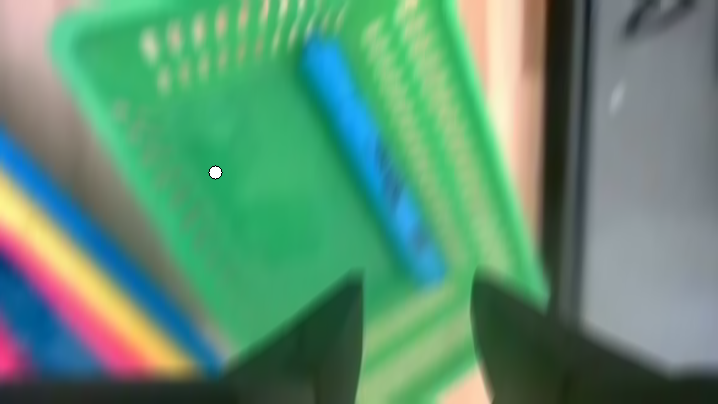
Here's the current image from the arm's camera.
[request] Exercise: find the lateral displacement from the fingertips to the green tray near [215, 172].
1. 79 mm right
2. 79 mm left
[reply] 2
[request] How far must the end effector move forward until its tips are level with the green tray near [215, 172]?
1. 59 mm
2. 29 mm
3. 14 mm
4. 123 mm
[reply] 1
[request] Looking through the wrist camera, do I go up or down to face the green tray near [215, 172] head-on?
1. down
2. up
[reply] 2
